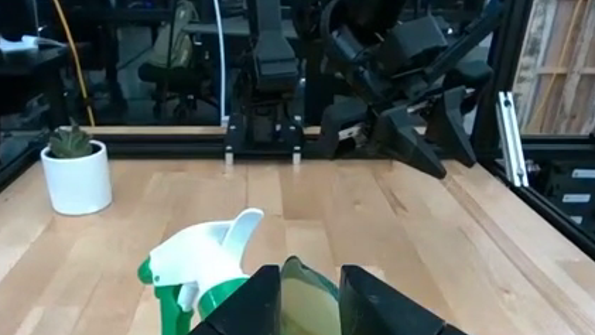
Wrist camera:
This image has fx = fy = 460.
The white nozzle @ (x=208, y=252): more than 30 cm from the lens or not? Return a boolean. False
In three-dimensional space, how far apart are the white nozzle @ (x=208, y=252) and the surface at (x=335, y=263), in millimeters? 282 mm
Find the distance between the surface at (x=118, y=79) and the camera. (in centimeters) 318.7 cm
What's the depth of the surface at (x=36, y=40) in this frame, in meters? 2.176 m
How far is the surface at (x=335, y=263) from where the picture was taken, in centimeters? 47.7 cm
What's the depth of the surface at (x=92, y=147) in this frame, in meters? 0.566 m
